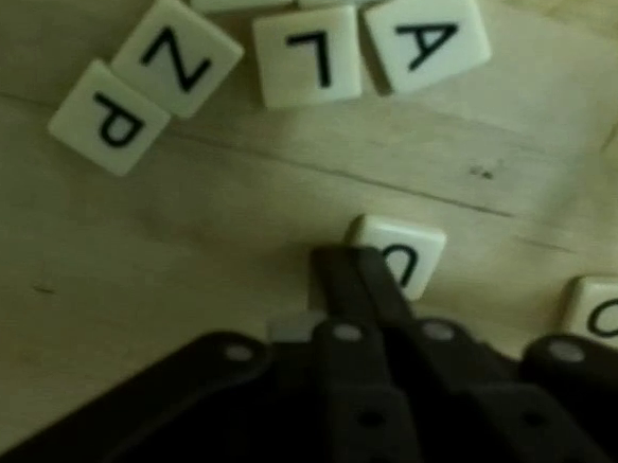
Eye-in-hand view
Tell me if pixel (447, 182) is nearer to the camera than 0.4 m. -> Yes
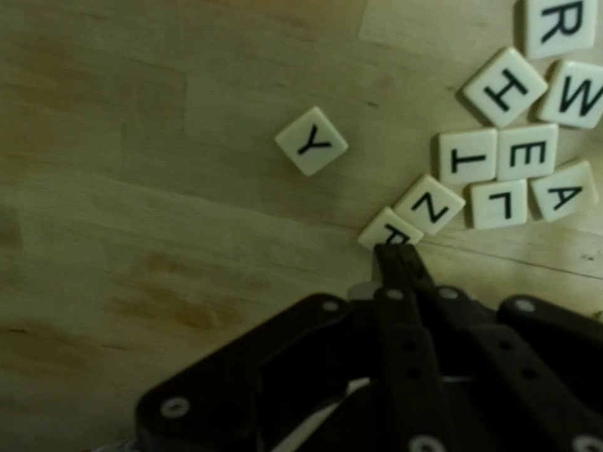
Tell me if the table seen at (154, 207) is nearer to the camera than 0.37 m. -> Yes
